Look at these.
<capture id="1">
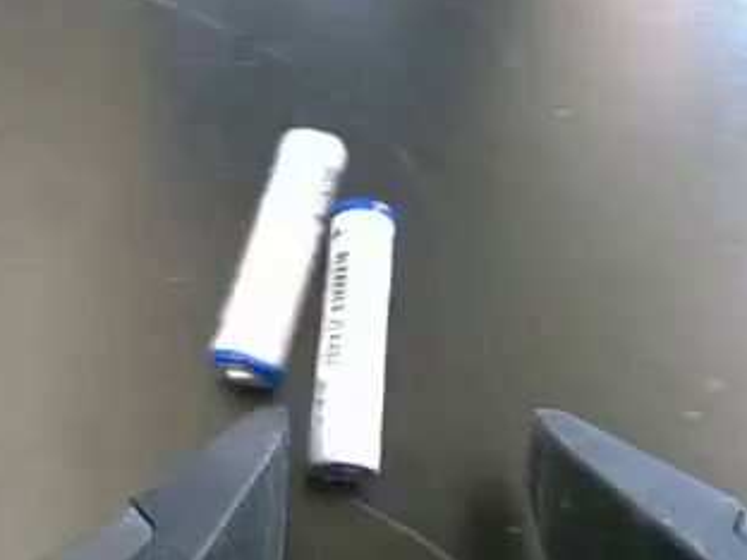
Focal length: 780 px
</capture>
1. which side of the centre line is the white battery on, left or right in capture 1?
Left.
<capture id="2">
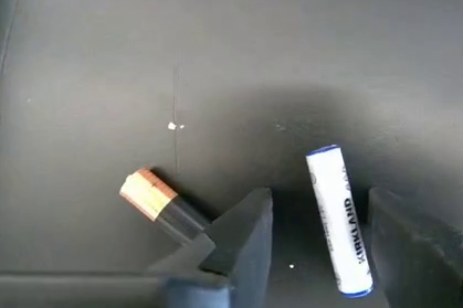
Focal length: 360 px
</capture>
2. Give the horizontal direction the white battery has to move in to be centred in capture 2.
Left.
